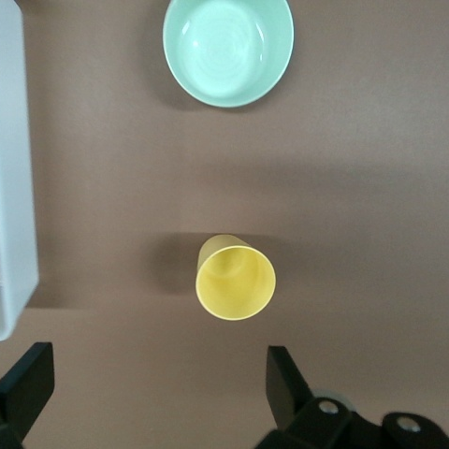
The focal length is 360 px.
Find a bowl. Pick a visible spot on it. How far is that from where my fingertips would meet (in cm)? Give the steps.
Where the fingertips would meet: pixel (160, 365), depth ≈ 16.4 cm
Bowl: pixel (227, 47), depth ≈ 37.0 cm
Forward = object depth − fingertip depth = 37.0 − 16.4 = 20.6 cm
Right of the fingertips ≈ 5.6 cm
Down from the fingertips ≈ -24.8 cm
Total distance = √(forward² + right² + down²) = √(20.6² + 5.6² + (-24.8)²) = 32.7 cm
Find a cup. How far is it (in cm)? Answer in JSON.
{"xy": [235, 282], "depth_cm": 40.8}
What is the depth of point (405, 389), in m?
0.484
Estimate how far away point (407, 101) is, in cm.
39.3
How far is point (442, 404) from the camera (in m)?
0.493
